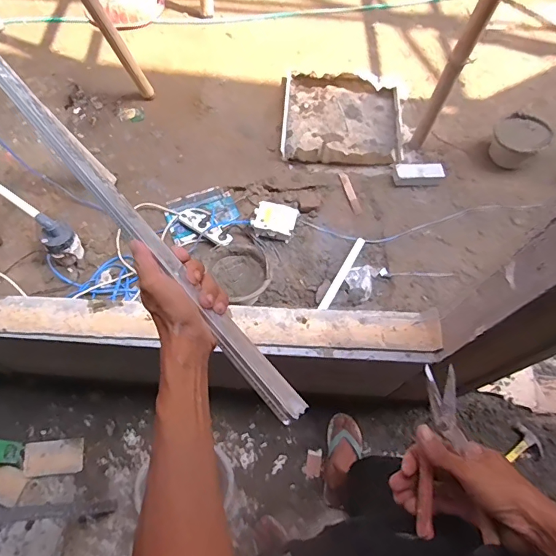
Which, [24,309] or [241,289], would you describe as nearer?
[24,309]

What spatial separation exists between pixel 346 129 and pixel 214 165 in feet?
2.220

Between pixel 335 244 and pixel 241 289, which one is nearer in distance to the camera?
pixel 241 289

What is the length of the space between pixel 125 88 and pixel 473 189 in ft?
5.851

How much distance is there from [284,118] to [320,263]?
791 mm

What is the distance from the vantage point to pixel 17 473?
124.6 cm

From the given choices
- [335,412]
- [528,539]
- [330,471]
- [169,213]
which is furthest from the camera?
[169,213]

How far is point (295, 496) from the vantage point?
128.5 centimetres

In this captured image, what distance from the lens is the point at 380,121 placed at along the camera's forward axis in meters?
2.204

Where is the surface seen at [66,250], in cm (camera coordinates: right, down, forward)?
(-82.5, -10.7, 164.7)

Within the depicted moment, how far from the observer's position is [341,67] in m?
2.424

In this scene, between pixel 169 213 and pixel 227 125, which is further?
pixel 227 125

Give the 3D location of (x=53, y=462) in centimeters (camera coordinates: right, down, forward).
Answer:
(-66.6, 54.4, 127.4)

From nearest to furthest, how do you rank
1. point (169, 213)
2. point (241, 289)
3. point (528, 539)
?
point (528, 539) < point (241, 289) < point (169, 213)

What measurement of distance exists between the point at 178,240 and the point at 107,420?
78.4 cm

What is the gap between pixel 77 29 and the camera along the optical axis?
7.755 feet

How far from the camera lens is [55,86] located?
2.183 meters

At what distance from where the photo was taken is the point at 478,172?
2064 millimetres

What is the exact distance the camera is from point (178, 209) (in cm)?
186.8

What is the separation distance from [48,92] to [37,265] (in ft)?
3.379

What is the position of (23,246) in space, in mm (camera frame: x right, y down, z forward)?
(-1046, -133, 1723)

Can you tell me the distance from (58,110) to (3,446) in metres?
1.631

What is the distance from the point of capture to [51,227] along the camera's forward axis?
159.5cm
